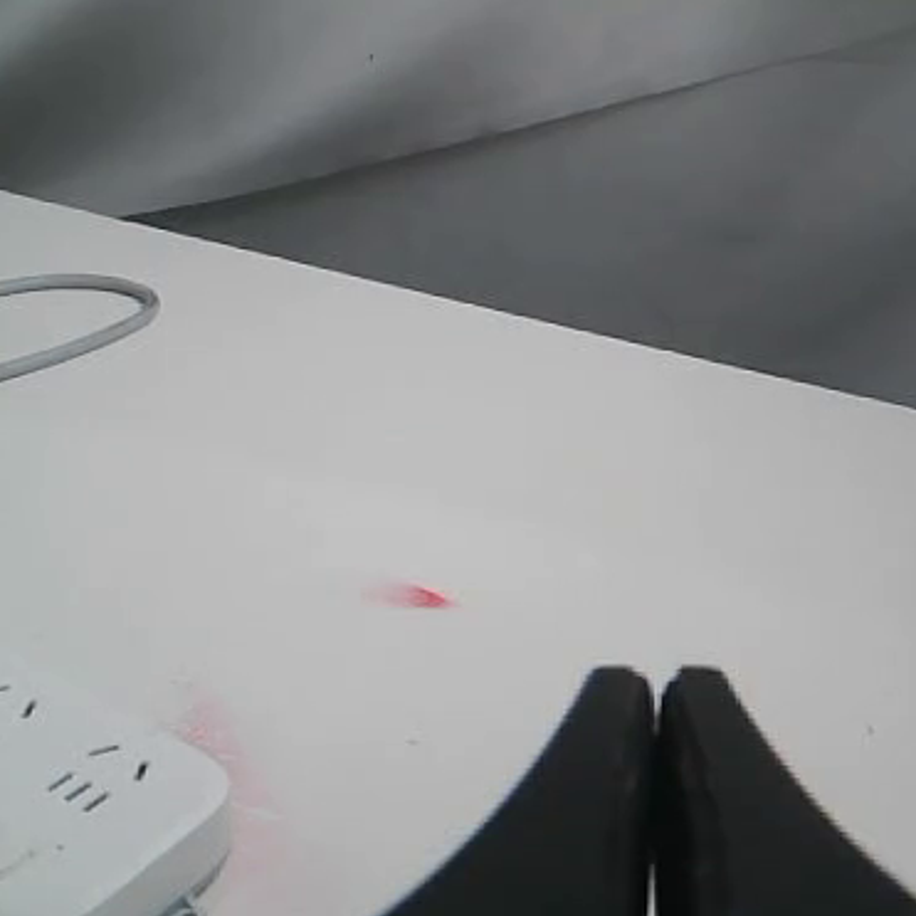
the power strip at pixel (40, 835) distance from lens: 28 cm
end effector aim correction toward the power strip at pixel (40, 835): left 14 cm, then down 10 cm
